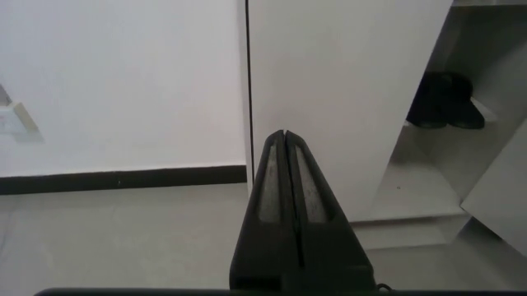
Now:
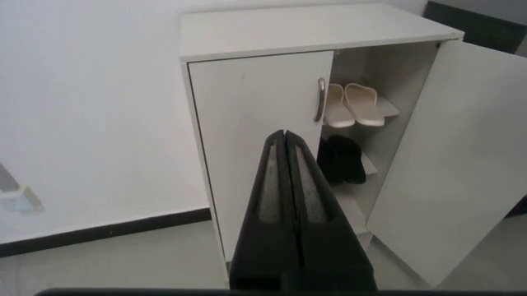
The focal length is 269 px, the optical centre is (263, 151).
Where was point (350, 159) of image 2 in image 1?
[454, 99]
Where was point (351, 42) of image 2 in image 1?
out of view
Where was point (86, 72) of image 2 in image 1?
out of view
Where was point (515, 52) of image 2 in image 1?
out of view
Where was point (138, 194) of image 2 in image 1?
[154, 134]
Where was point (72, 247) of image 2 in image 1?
[73, 195]
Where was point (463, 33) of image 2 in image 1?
out of view
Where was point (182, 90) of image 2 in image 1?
out of view
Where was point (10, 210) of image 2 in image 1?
[1, 133]
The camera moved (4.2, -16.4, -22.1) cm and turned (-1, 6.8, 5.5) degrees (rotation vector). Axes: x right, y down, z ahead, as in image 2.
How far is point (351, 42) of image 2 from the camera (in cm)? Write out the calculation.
Match in image 1: out of view, so can't triangulate
Estimated depth ≈ 41.6 cm
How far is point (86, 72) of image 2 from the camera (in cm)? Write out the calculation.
Match in image 1: out of view, so can't triangulate
Estimated depth ≈ 59.9 cm
